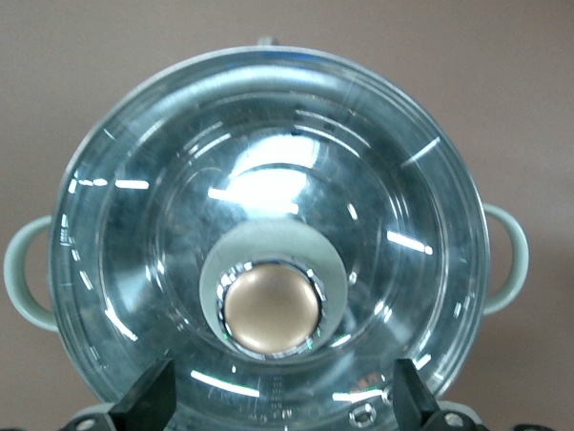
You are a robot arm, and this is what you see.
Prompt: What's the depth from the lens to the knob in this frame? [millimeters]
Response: 149

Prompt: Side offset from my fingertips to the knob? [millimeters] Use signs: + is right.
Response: -5

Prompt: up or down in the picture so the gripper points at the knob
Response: up

